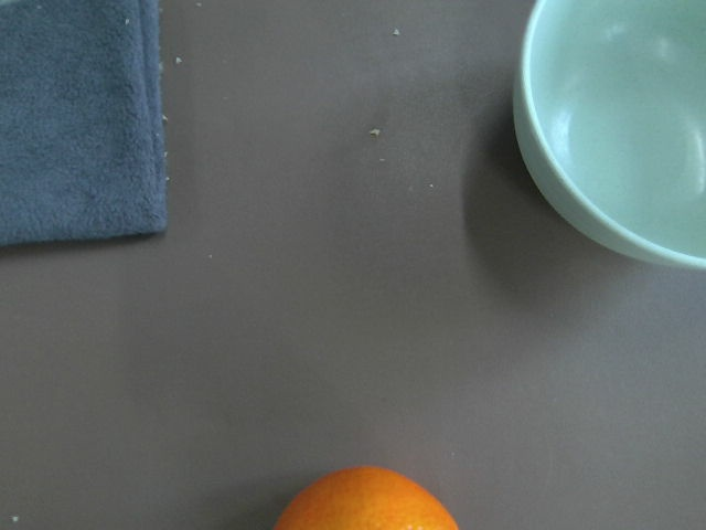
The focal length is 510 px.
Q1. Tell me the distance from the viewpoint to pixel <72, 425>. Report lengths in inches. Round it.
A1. 8

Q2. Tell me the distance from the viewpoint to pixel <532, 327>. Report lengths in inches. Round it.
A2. 9

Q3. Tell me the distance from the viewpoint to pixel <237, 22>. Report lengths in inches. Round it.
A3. 10

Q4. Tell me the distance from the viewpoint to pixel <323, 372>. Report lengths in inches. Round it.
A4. 9

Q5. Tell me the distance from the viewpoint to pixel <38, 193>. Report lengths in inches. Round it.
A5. 8

